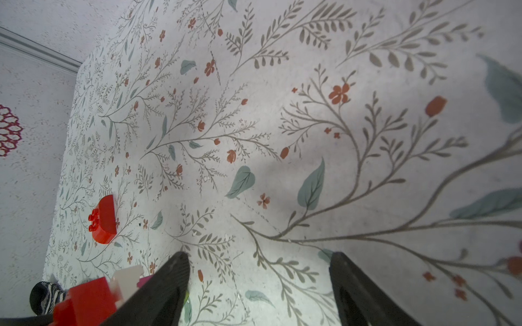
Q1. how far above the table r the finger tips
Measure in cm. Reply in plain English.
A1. To bring its tips level with the table, the hand must descend 3.6 centimeters.

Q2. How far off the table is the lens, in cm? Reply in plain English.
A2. The camera is 12.2 centimeters above the table.

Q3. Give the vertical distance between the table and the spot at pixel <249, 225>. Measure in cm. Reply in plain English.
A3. The spot at pixel <249, 225> is 0.0 centimeters above the table.

